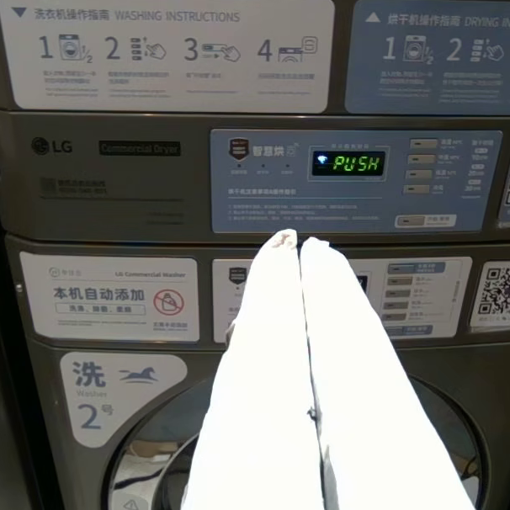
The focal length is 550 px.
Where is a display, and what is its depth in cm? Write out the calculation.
Pixel: (332, 162)
Edge pixels: (312, 163), (385, 163)
Span in the image = 385 - 312 = 73 px
Physical span: about 7.0 cm
Depth = focal length * physical span / span in the image = 550 * 7.0 / 73 = 52.7 cm
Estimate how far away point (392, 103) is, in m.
0.501
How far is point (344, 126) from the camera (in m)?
0.508
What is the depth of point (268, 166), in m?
0.523
